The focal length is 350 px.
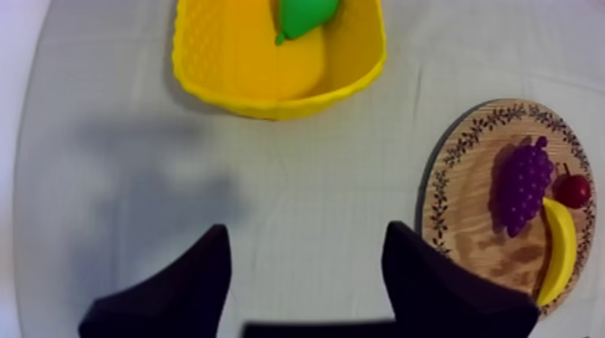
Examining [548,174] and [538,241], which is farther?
[538,241]

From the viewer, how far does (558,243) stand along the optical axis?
15.47 inches

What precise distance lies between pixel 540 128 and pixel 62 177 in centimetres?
66.8

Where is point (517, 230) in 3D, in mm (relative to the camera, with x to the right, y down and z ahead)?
(274, 75, 377)

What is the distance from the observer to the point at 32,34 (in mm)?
383

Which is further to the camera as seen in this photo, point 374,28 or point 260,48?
point 260,48

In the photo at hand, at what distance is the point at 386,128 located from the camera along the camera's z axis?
413 millimetres

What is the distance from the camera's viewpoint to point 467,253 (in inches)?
15.93

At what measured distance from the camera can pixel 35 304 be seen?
36.7cm

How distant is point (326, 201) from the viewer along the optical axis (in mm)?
402

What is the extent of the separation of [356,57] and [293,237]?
0.213 metres

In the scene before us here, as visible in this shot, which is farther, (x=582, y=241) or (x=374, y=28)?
(x=582, y=241)

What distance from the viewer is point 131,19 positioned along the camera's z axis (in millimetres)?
396

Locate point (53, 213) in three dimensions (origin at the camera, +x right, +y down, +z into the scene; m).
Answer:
(-0.334, 0.056, 0.378)

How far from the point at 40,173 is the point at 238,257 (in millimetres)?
302

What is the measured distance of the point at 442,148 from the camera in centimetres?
40.1

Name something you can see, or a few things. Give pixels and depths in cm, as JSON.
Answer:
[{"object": "pear", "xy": [307, 13], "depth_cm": 37.6}]

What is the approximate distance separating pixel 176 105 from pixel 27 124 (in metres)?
0.241
